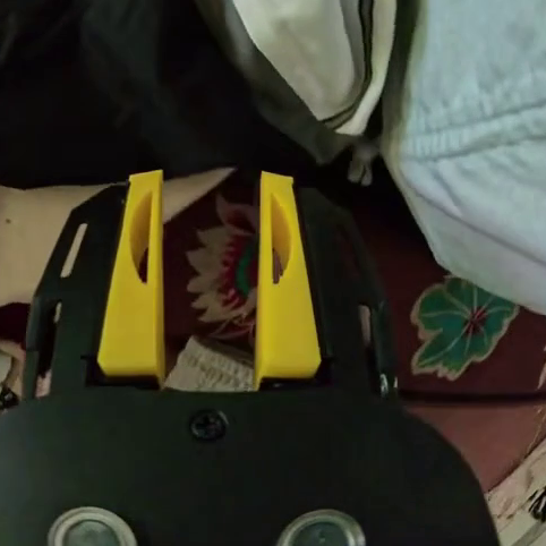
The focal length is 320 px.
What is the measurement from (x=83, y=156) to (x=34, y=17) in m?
0.117

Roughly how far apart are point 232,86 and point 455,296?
330mm

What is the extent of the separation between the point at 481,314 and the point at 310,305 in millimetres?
375

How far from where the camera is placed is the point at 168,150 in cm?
18.8

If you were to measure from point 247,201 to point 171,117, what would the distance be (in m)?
0.137

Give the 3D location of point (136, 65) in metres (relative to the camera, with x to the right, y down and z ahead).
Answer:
(-0.080, -0.122, 0.150)

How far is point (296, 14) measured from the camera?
12.2cm

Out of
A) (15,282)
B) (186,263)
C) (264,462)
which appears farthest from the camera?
(186,263)

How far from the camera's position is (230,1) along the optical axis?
138 mm

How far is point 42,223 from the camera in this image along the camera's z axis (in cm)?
20.3

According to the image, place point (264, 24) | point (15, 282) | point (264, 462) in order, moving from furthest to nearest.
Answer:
point (15, 282) → point (264, 24) → point (264, 462)

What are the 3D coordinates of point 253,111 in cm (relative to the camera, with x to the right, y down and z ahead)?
(-1.0, -9.9, 18.1)

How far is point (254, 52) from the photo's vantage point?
0.154 m

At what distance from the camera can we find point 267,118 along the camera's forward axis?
0.186 metres

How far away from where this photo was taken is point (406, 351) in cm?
34.9

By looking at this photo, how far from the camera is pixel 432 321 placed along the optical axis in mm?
349

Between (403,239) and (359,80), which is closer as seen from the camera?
(359,80)

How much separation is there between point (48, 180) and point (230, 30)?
6.87 inches

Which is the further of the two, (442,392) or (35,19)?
(442,392)

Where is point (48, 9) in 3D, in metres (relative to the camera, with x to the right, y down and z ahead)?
(-0.159, -0.180, 0.133)

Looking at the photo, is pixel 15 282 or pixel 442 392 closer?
pixel 15 282

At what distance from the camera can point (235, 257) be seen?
0.302m

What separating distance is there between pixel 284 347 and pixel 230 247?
23.1 cm
